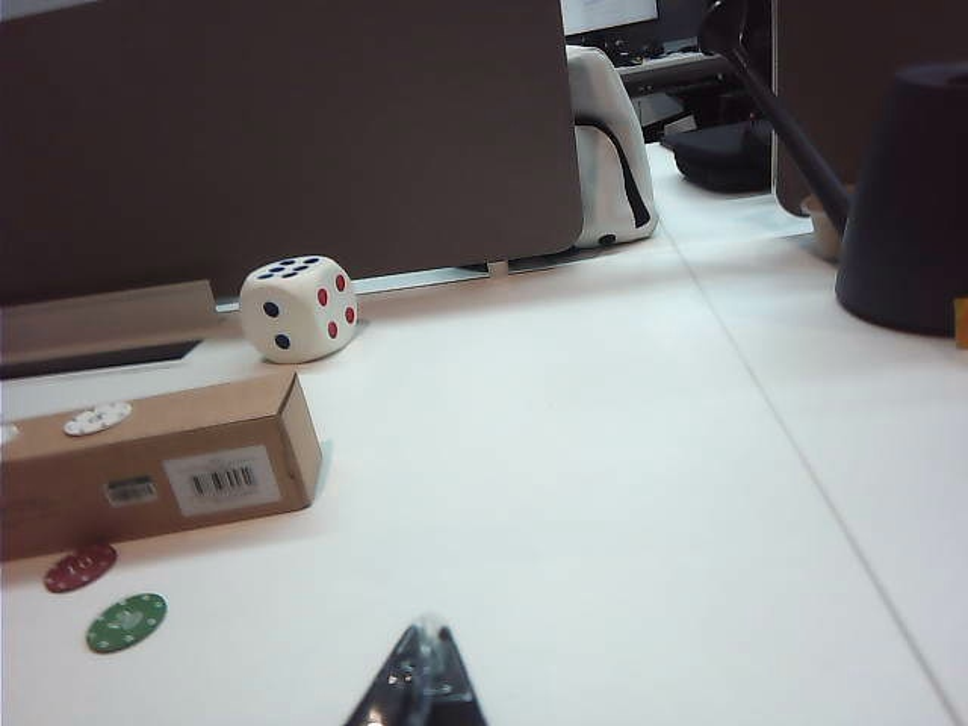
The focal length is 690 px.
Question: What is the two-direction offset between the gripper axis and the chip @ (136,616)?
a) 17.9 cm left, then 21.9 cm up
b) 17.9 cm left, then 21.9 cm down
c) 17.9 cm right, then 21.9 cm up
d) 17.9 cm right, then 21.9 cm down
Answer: b

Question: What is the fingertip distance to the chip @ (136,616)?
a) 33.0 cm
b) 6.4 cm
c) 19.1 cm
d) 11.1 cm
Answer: a

